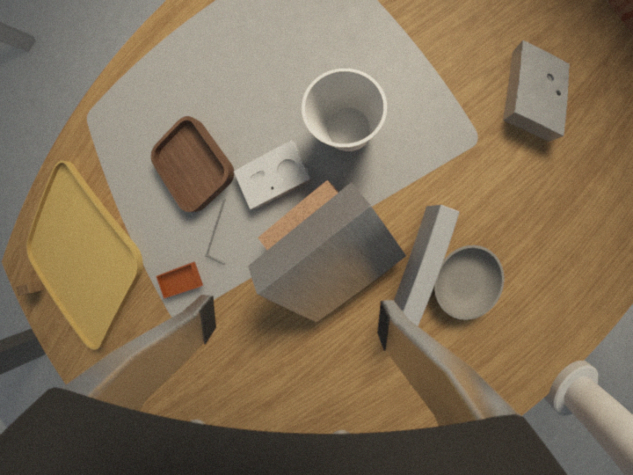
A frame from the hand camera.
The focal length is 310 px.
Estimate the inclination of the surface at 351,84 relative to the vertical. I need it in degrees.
9
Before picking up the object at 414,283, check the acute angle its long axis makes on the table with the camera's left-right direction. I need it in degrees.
72
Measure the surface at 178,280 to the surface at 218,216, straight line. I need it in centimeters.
11
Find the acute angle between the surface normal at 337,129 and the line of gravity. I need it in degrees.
0
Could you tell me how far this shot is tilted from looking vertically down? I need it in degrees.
10
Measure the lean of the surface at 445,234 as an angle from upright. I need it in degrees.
90
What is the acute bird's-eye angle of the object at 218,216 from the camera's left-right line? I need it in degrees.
69
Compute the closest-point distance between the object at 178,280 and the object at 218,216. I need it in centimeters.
2
